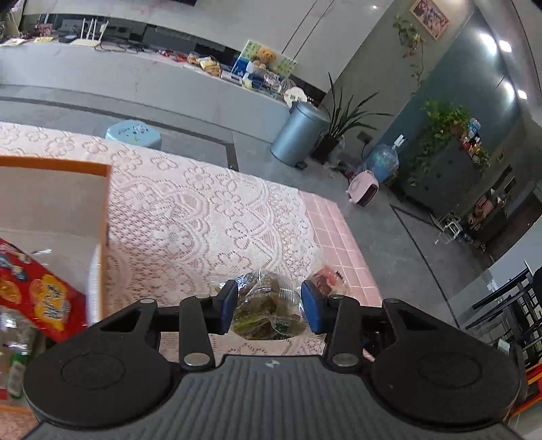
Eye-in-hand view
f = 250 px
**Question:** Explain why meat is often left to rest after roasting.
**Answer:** Resting helps the meat keep its juices when it is cut.

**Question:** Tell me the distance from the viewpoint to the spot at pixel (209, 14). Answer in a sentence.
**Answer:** Seen from the camera, the spot at pixel (209, 14) lies at a depth of 114.8 cm.

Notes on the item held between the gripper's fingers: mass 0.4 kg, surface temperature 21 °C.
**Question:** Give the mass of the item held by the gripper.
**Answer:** 0.4 kg

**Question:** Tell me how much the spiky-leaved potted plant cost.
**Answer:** The photo can't show its price.

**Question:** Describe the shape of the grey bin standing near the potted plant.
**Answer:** It is roughly cylindrical.

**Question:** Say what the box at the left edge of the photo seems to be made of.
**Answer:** It seems to be made of cardboard.

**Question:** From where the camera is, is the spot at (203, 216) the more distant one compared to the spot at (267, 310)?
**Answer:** yep

